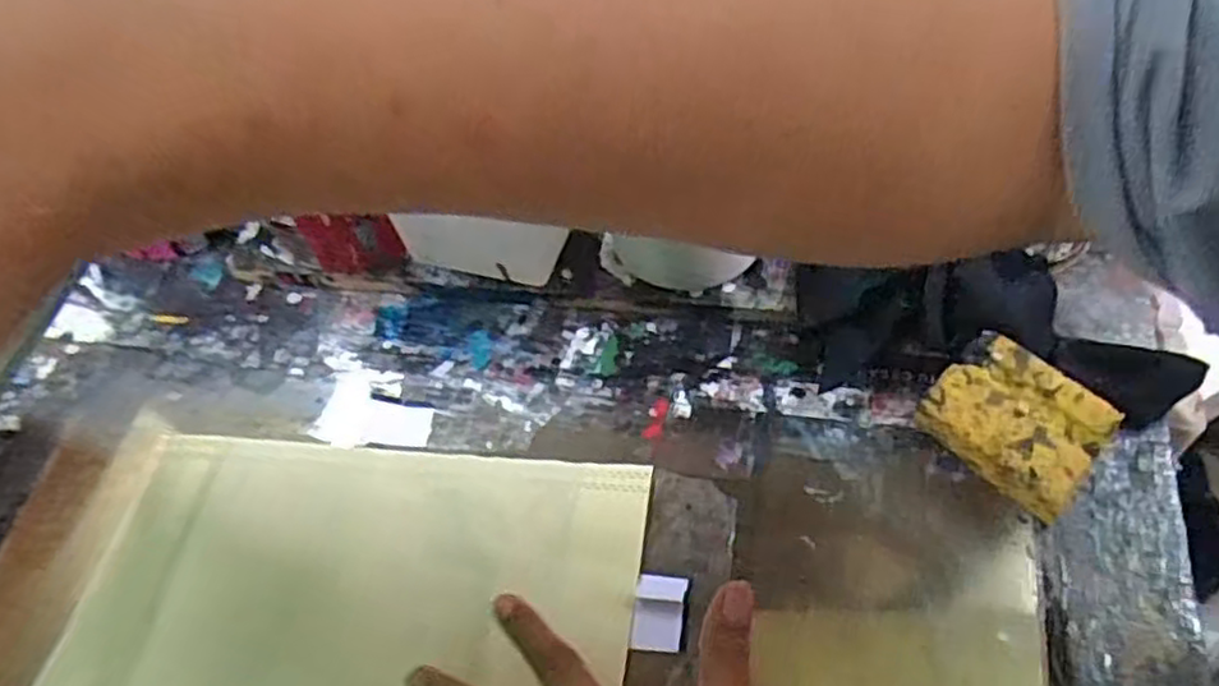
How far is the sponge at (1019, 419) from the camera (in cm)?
48.1
